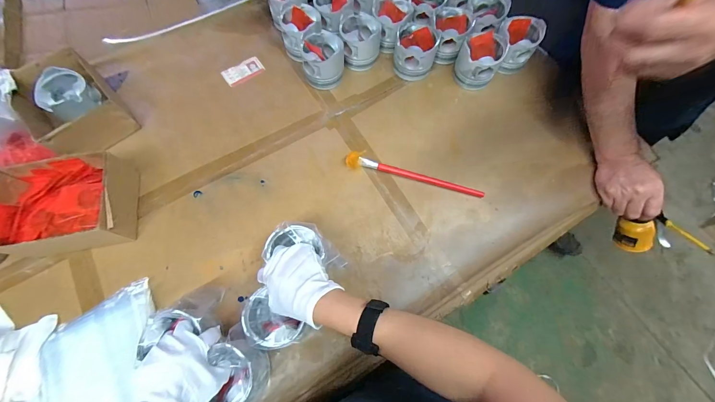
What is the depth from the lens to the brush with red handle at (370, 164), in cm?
60.4
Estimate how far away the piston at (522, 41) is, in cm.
69.1
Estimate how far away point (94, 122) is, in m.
0.572
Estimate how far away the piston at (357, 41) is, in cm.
69.3
